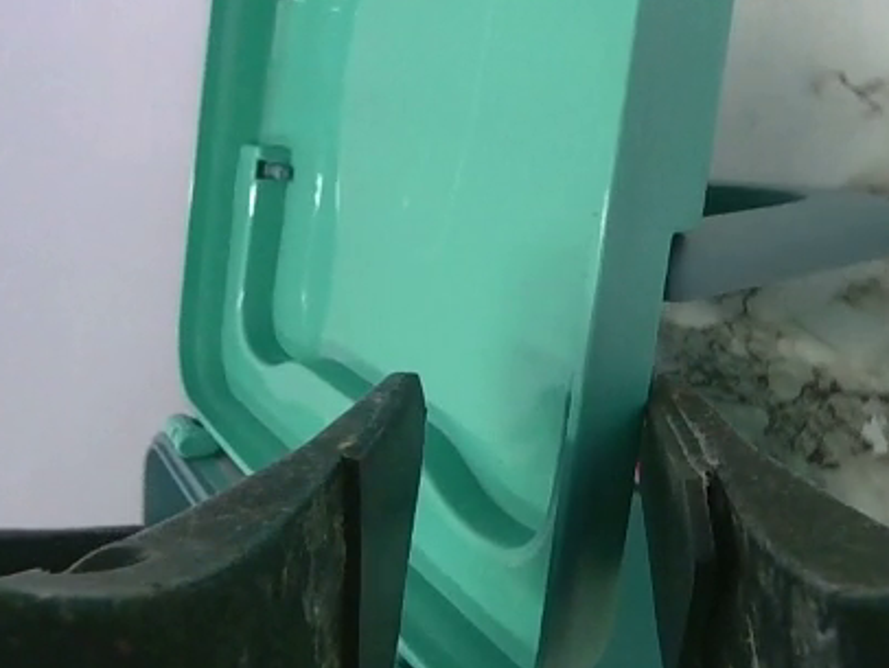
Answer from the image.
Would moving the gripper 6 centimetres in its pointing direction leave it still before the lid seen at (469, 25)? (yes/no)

Yes

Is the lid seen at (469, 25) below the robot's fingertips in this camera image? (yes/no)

No

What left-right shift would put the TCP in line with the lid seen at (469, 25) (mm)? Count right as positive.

-14

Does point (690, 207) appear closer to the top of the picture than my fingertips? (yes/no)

Yes

